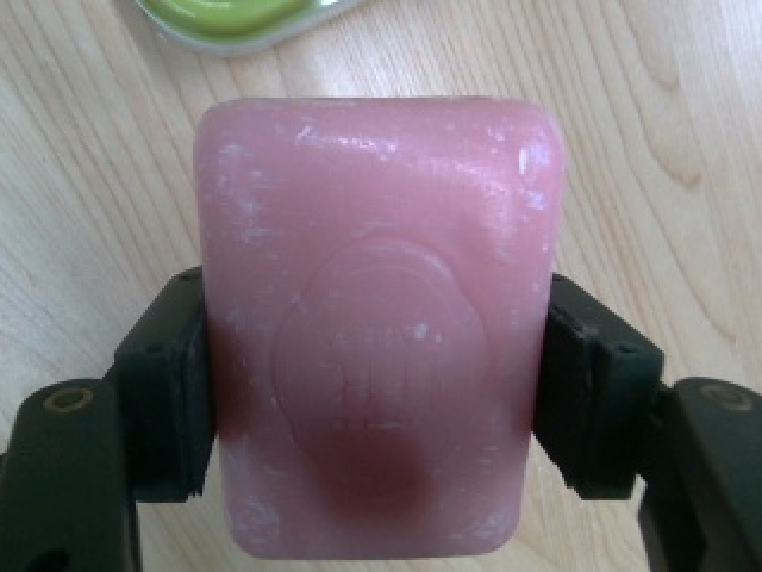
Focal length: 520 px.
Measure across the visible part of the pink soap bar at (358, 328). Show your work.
Real size ~ 4.7 cm
Opposite edges: (210, 330), (541, 326)
Size in the image = sqrt((541 - 210)**2 + (330 - 326)**2) = 331 px
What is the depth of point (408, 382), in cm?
7.2
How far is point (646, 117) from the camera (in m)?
0.16
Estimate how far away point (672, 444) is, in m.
0.06
